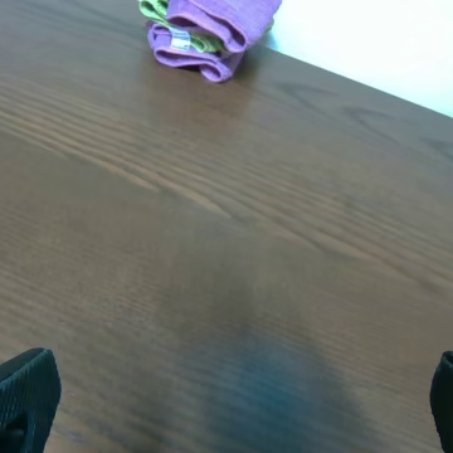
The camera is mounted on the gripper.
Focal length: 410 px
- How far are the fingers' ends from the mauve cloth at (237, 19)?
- 40.1cm.
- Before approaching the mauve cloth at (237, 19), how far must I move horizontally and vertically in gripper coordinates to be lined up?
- Left 0.6cm / up 7.9cm.
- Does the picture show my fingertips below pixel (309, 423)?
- No.
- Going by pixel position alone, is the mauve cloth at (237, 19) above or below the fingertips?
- Above.
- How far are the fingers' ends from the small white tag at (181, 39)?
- 42.3cm.
